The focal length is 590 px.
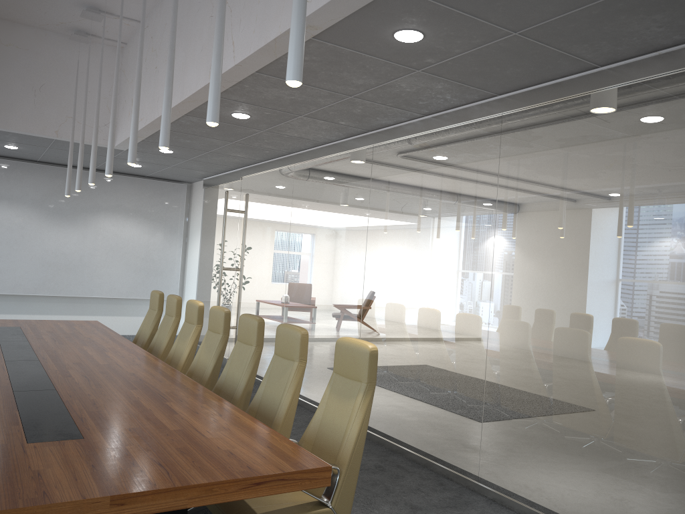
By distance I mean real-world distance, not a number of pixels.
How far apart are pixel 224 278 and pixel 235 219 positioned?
1.09 metres

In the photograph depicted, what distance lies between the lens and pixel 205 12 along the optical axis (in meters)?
5.68

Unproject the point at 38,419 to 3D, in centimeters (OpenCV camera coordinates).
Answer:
(-172, 92, 336)

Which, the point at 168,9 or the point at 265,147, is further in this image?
the point at 265,147

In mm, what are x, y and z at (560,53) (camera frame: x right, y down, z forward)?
(1545, -1441, 4197)

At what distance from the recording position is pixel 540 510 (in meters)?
4.63

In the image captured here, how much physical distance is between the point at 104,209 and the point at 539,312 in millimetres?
9558

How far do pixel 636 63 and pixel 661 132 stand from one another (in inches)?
21.6

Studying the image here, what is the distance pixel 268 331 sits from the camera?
9008 mm

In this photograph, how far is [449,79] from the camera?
4.92m

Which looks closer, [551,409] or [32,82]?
[551,409]

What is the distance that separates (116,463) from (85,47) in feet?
25.6

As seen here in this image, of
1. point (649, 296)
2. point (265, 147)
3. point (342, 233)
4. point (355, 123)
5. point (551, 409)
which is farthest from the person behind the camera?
point (265, 147)

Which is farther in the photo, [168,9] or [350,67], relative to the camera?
[168,9]

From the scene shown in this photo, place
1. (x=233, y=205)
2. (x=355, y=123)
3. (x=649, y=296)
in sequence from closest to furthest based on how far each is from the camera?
1. (x=649, y=296)
2. (x=355, y=123)
3. (x=233, y=205)

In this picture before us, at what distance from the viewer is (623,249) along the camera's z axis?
4.20 metres

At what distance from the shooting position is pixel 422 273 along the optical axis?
605 cm

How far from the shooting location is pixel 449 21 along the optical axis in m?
3.81

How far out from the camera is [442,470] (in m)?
5.58

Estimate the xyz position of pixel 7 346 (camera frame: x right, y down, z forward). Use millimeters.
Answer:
(-3249, 865, 5745)

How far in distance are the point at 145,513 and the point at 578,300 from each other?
133 inches

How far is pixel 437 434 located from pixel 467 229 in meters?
1.99

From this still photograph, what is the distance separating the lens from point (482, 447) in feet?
17.0
